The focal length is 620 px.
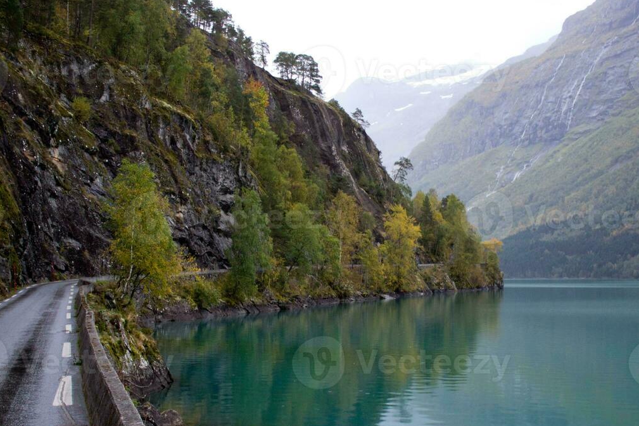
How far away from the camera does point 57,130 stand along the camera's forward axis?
60904 mm

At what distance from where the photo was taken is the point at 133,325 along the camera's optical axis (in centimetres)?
3284

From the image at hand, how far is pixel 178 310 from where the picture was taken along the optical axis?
216 feet

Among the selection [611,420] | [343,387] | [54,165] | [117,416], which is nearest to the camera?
[117,416]

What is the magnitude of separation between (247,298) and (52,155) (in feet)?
89.0

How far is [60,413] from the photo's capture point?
12.9m

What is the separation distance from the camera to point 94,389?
13.5m

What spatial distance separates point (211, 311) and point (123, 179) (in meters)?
24.4

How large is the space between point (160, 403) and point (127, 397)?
1800cm

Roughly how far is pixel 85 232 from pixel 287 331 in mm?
21353

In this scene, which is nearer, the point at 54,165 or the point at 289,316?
the point at 54,165

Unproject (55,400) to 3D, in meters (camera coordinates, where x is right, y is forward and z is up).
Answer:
(-5.79, 14.01, -4.13)

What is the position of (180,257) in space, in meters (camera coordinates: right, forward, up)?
(-11.36, 51.96, -3.70)

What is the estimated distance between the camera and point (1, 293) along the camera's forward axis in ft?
135

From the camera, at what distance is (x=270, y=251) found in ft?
250

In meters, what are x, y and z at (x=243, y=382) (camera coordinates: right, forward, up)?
(-4.20, 34.68, -9.42)

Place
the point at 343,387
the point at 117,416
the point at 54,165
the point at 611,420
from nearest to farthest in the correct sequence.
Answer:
the point at 117,416, the point at 611,420, the point at 343,387, the point at 54,165

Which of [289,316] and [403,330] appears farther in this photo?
[289,316]

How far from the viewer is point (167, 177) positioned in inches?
2855

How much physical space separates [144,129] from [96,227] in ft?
52.5

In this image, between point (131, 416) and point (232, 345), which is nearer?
point (131, 416)

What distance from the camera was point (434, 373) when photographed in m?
39.1

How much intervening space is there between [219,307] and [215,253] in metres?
10.9
